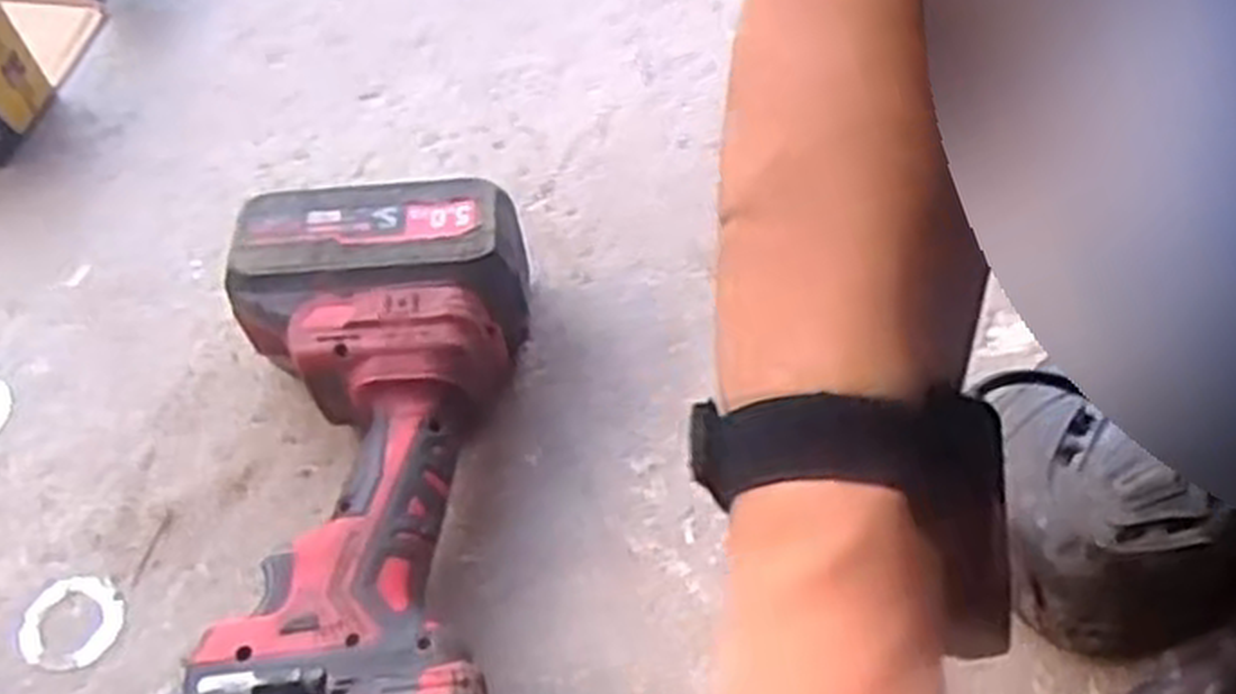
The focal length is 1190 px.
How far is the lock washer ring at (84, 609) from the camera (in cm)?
47.9
